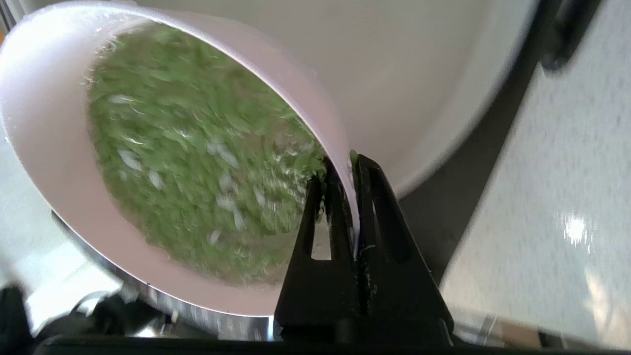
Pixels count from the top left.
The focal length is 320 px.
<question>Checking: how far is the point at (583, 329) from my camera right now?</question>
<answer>13.5 in</answer>
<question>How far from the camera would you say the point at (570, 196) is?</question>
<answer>11.3 in</answer>
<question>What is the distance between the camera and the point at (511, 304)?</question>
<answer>14.2 in</answer>
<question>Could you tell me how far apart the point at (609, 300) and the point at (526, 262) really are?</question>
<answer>3.4 in</answer>
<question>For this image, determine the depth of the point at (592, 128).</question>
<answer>10.2 in</answer>
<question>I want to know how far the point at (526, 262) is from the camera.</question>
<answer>13.1 in</answer>
